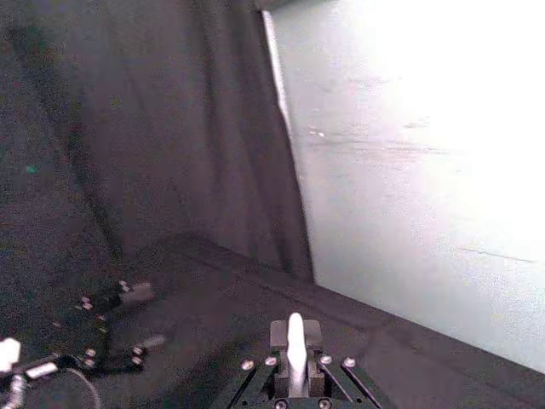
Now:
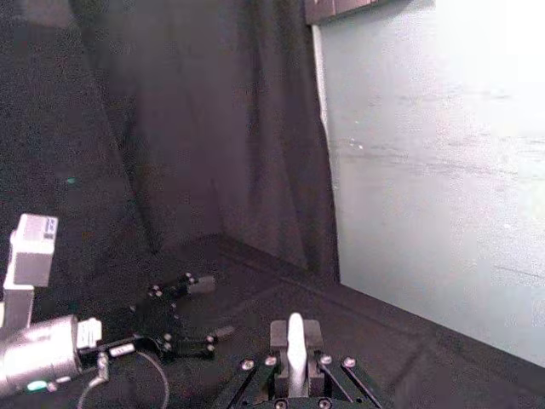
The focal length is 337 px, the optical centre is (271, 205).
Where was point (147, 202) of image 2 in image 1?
[103, 205]
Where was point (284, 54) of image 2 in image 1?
[236, 42]
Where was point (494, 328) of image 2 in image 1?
[460, 309]
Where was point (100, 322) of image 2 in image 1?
[17, 342]
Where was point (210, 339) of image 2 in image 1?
[139, 352]
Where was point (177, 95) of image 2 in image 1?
[124, 91]
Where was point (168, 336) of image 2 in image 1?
[91, 352]
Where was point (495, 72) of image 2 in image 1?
[443, 50]
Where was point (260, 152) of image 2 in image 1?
[219, 146]
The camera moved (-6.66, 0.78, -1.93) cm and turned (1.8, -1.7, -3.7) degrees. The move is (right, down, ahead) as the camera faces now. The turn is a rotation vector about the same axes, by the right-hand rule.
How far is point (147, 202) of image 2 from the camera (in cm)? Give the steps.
In image 1: (103, 205)
Lens distortion: small
Corrected for the turn = (103, 205) rotated by (-1.8, 1.7, 3.7) degrees = (115, 205)
Shift in x = 115 - 147 = -32 px
Pixels from centre = 115 - 271 = -156 px
Depth = (focal length × move right - pixels from centre × move ahead) / shift = (337 × (-6.66) - (-156) × (-1.93)) / (-32) = (-2244.42 - 301.08) / (-32) = -2545.5 / (-32) = 79.5 cm
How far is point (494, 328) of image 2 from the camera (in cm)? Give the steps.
In image 1: (460, 309)
Lens distortion: small
Corrected for the turn = (460, 309) rotated by (-1.8, 1.7, 3.7) degrees = (468, 335)
Shift in x = 468 - 494 = -26 px
Pixels from centre = 468 - 271 = 197 px
Depth = (focal length × move right - pixels from centre × move ahead) / shift = (337 × (-6.66) - 197 × (-1.93)) / (-26) = (-2244.42 - (-380.21)) / (-26) = -1864.21 / (-26) = 71.7 cm
